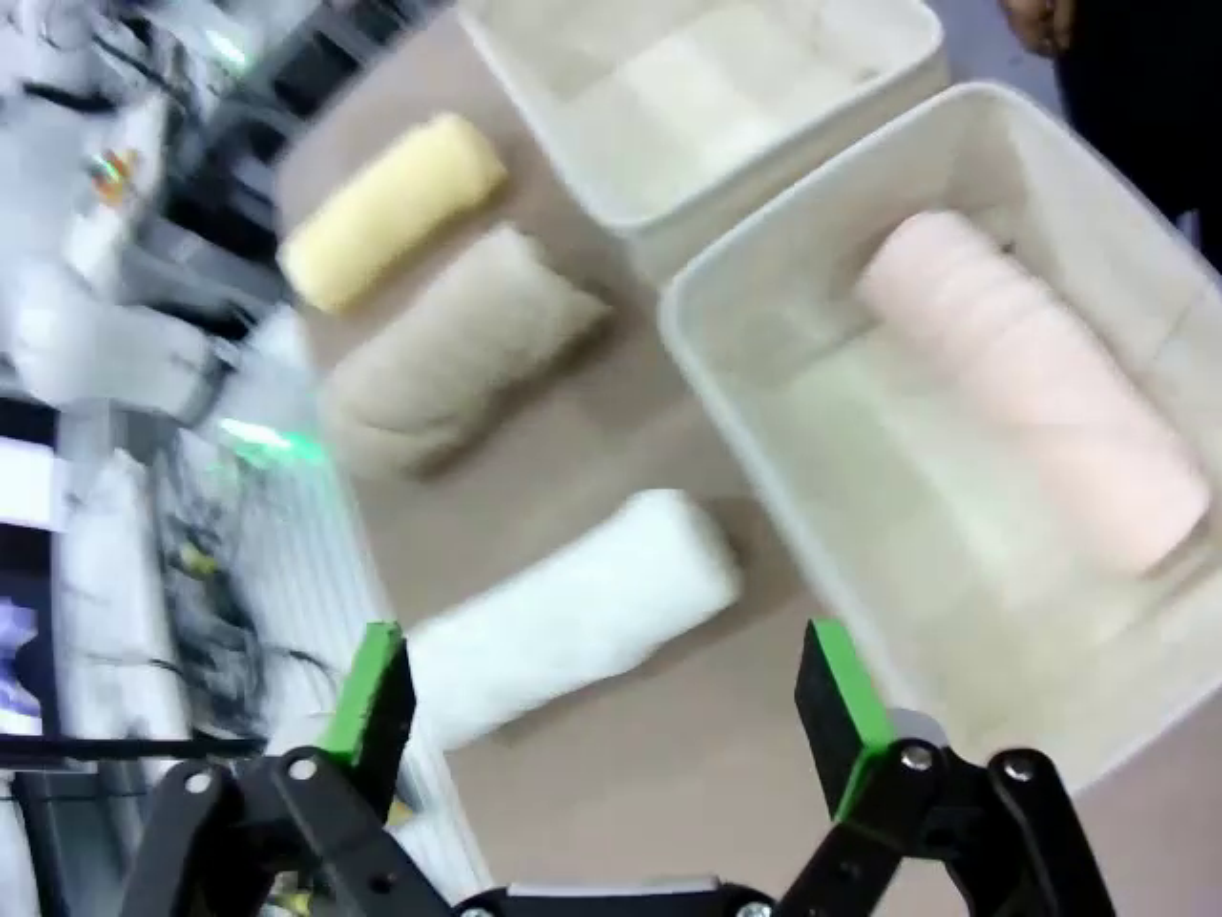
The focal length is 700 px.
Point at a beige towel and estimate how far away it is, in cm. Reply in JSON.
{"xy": [409, 396], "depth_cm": 45.7}
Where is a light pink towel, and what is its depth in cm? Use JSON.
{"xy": [990, 323], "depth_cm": 29.4}
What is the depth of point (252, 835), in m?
0.084
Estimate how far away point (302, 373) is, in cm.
85.8
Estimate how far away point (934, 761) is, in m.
0.091
